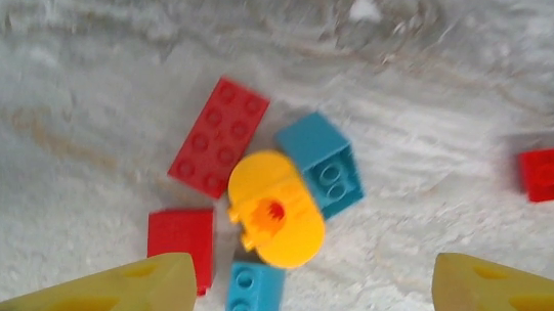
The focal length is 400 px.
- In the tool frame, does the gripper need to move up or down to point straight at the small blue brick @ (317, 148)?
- Down.
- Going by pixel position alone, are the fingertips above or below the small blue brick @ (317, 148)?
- Below.
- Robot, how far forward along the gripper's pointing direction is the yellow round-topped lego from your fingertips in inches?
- 4.1 in.
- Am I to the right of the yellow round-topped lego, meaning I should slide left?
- Yes.
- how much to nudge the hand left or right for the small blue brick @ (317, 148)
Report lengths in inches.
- Right: 0.1 in.
